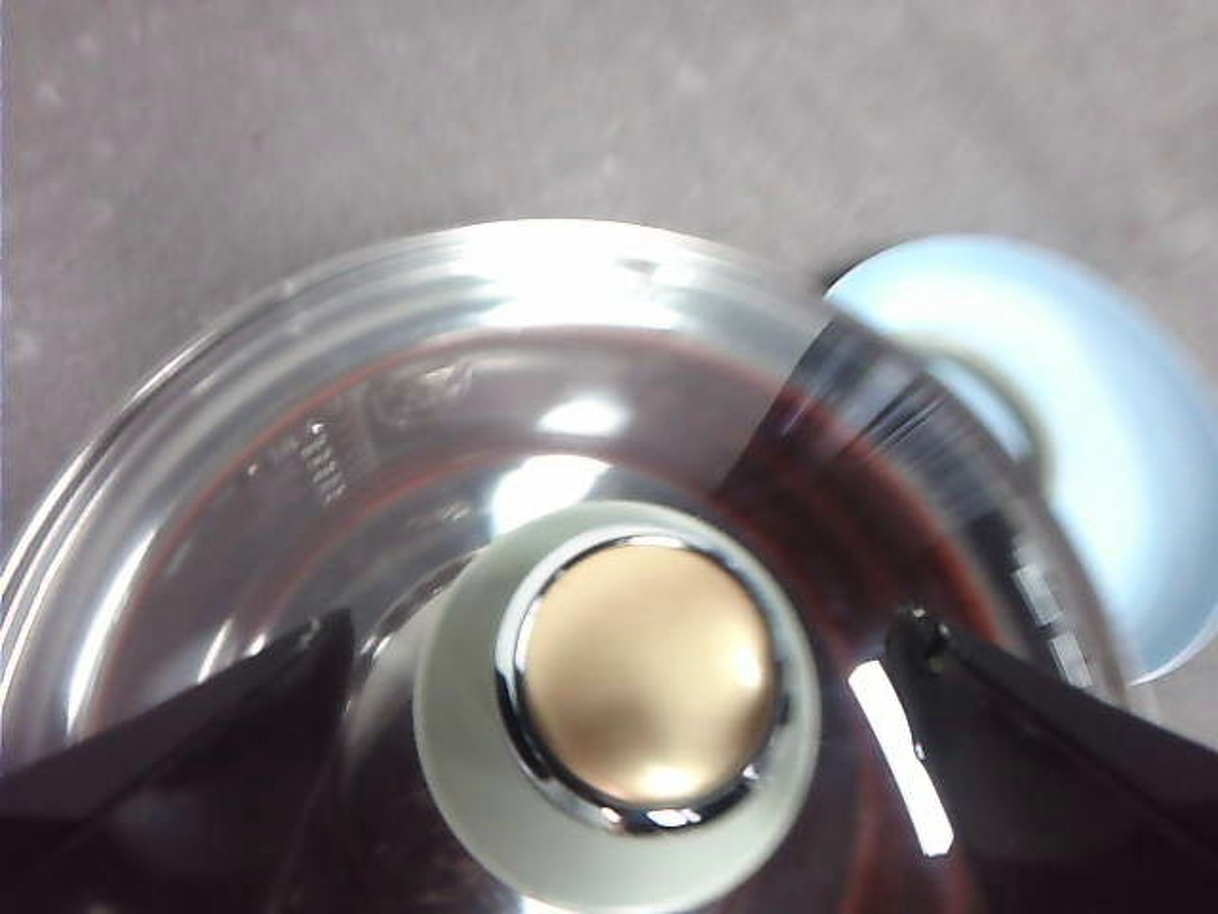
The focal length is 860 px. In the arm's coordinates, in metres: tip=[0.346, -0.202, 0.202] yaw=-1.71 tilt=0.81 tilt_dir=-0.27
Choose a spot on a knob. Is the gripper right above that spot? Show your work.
Knob: at (638, 675)
Where the gripper would land: (622, 632)
Offset right in the picture ≈ 0.001 m
Offset up in the picture ≈ -0.008 m
Picture right, in the arm's axes = (cos(yaw), sin(yaw)) = (cos(-1.71), sin(-1.71)) = (-0.139, -0.990)
Picture up, in the arm's axes = (-sin(yaw), cos(yaw)) = (0.990, -0.139)
Move = offset right × picture right + offset up × picture up = 0.001 × (-0.139, -0.990) + (-0.008) × (0.990, -0.139) = (-0.008, 0.000) m
Goal = tip + move = (0.346, -0.202) + (-0.008, 0.000) = (0.338, -0.202) m
Distance to move = √((-0.008)² + 0.000²) = 0.008 m
Lined up (within 0.02 m)? 0.008 < 0.02, so yes
